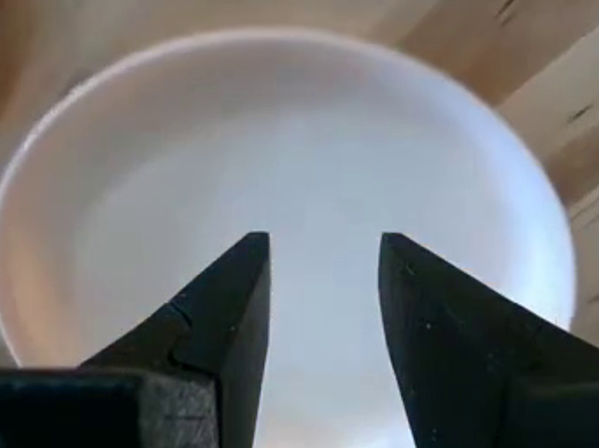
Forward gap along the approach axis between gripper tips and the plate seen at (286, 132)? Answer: Approx. 7.5 cm.
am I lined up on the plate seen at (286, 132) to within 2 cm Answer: yes
